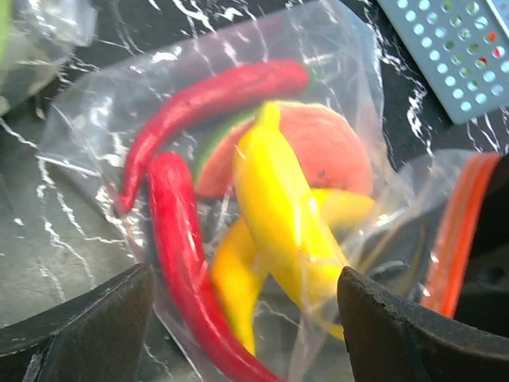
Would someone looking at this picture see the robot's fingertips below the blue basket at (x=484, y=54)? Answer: Yes
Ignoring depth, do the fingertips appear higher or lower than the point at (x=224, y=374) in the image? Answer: Higher
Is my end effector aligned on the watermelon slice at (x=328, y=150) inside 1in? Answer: No
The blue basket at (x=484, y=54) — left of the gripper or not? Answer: No
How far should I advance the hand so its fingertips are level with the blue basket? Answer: 9.8in
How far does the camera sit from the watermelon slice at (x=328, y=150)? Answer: 9.8in
